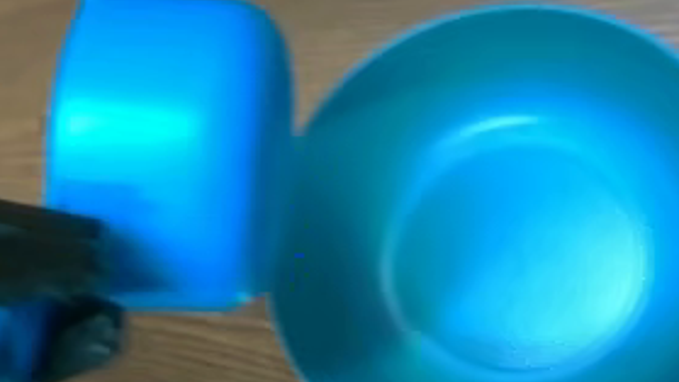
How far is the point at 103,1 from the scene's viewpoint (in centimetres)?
18.8

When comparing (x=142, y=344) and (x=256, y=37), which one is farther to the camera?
(x=142, y=344)

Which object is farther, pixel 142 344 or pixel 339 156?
pixel 142 344

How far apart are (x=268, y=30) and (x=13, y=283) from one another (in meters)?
0.091

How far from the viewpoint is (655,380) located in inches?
11.50

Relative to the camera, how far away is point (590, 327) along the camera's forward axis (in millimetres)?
333

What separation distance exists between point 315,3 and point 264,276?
0.294 m

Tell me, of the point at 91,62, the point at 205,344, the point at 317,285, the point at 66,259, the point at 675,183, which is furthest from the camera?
the point at 205,344

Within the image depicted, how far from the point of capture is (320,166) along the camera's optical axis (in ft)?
1.108

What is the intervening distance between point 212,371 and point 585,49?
0.250 metres

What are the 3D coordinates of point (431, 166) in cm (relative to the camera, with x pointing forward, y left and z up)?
(36.4, -3.8, 1.0)

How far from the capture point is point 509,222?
35.2cm

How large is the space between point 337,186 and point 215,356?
5.70 inches

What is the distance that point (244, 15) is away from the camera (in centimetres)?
19.4

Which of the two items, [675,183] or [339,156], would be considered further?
[339,156]

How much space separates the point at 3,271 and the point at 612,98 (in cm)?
24.5

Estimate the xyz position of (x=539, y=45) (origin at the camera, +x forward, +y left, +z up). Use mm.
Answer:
(314, -70, 53)

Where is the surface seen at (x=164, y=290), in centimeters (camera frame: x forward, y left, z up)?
(17.9, 4.1, -2.3)

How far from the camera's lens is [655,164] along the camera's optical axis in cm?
32.1

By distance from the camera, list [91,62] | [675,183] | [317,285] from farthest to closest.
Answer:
[317,285] > [675,183] > [91,62]

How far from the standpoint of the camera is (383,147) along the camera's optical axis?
354 mm

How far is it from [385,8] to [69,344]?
1.047 feet

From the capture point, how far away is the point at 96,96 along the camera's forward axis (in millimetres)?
170
